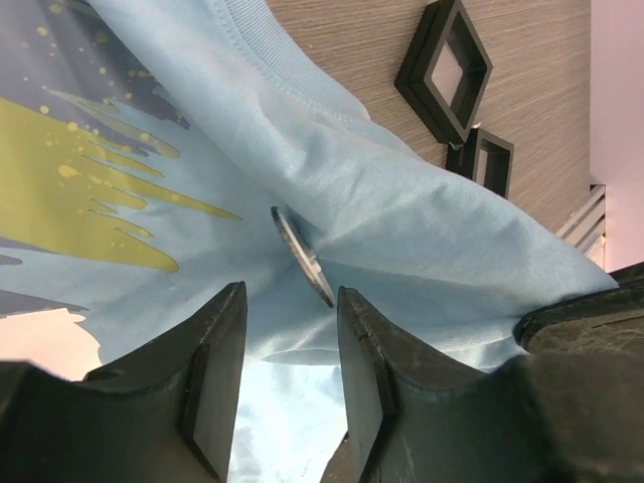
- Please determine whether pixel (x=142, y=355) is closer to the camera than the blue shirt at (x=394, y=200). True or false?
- True
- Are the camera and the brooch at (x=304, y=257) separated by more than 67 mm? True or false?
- True
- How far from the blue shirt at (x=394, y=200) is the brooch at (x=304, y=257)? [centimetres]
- Straight line: 3 cm.
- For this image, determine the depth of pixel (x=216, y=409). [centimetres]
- Close to 10 cm.
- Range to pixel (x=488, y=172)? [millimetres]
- It's roughly 376 mm from the lens.
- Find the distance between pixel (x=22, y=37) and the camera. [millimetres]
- 144 mm, roughly.
